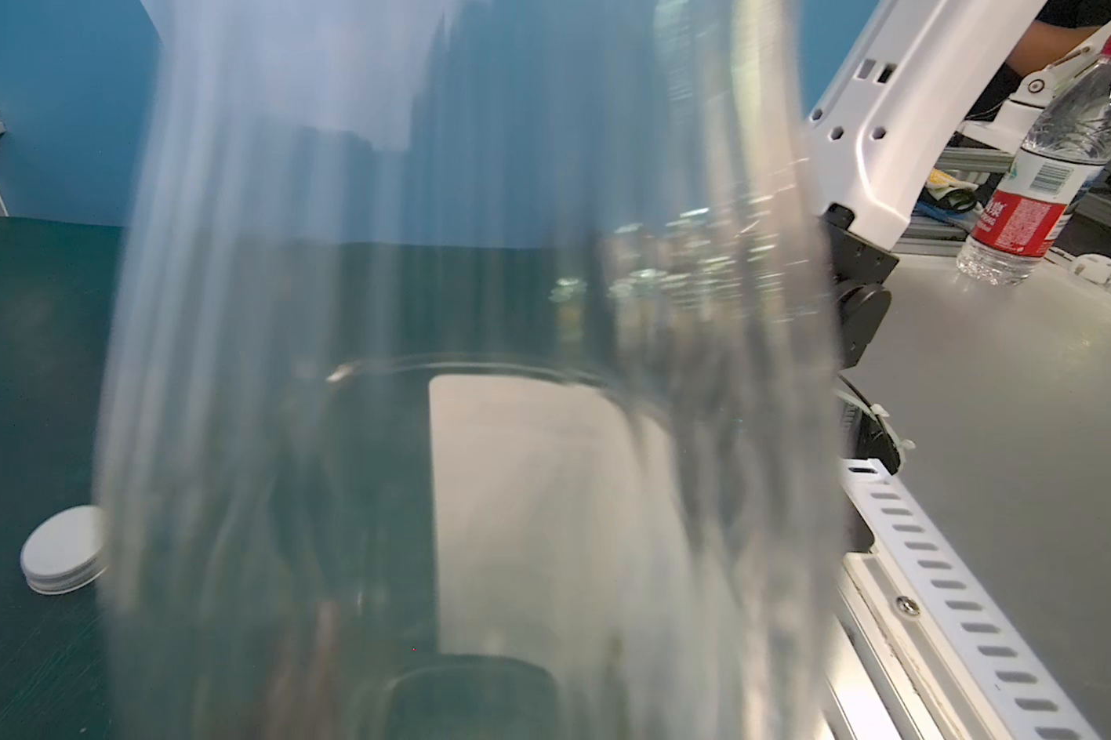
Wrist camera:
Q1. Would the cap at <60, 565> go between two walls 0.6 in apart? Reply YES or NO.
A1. NO

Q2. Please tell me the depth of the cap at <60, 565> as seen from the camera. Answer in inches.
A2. about 9.6 in

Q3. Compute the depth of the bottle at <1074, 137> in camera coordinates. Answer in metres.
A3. about 0.460 m

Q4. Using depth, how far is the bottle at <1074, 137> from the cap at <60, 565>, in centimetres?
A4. about 78.6 cm

